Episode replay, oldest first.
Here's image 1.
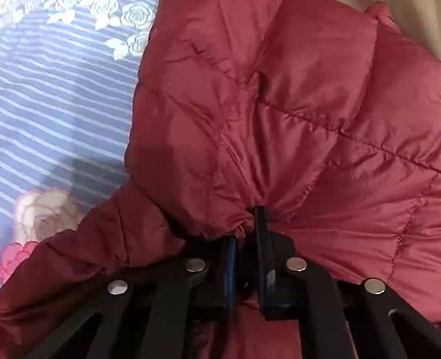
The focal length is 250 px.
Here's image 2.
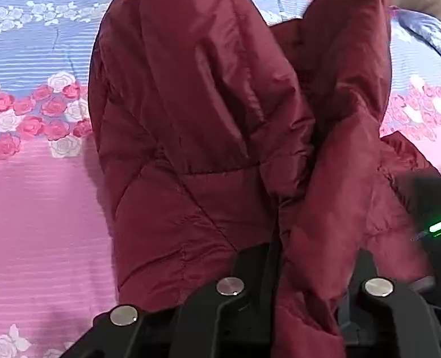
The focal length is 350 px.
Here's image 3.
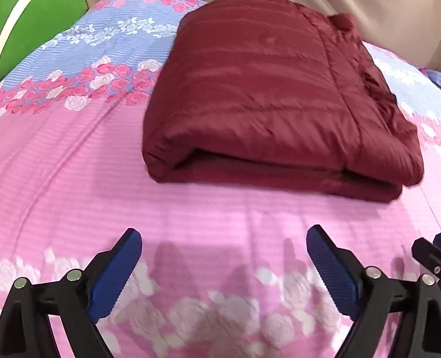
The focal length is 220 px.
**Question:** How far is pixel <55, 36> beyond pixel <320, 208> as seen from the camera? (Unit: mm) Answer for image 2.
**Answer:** Approximately 336 mm

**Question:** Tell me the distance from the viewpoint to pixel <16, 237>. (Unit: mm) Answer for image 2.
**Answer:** Approximately 269 mm

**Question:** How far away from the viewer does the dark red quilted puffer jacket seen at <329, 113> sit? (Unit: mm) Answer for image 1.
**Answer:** Approximately 136 mm

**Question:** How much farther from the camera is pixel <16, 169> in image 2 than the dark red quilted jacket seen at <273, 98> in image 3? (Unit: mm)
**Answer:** 184 mm

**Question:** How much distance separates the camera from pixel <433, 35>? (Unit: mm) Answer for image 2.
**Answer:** Approximately 591 mm

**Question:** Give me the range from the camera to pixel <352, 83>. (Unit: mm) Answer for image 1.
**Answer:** Approximately 135 mm

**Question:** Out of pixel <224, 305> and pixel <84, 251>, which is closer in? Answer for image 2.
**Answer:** Pixel <224, 305>

